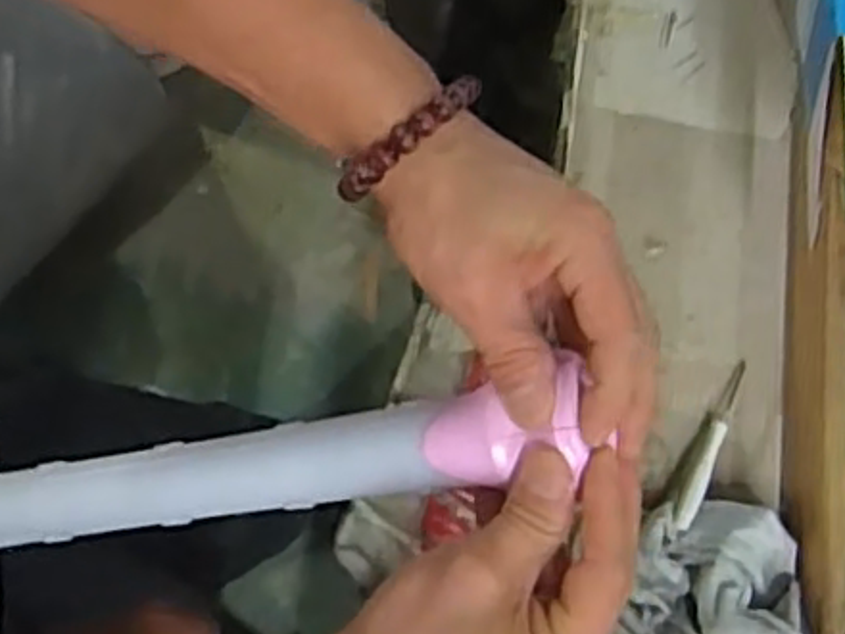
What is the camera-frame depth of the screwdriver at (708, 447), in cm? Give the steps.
Edge pixels: (737, 364), (681, 532)
Real size across the view ≈ 7.8 cm
Apparent size = sqrt((737 - 681)^2 + (532 - 364)^2) = 177 px
Focal length ≈ 1080 px
Distance = focal length * real size / apparent size = 1080 * 7.8 / 177 = 47.6 cm
